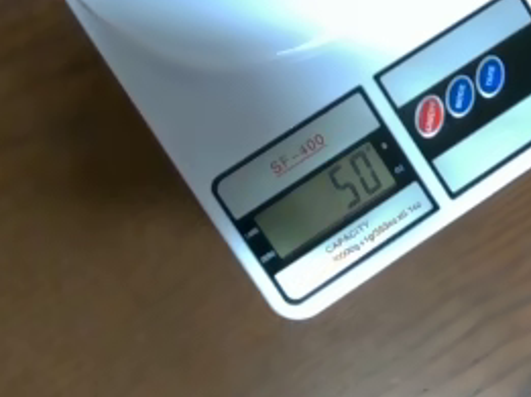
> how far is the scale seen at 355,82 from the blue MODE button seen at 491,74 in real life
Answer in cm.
roughly 5.3 cm
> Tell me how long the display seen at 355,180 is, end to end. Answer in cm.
Somewhere around 5.2 cm.
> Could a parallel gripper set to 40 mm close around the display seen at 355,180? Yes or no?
yes
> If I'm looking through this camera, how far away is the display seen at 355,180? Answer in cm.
Close to 24.9 cm.
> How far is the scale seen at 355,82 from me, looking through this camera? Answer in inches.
It's roughly 9.8 in from the lens.
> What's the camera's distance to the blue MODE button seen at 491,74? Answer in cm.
The blue MODE button seen at 491,74 sits about 25.5 cm away.
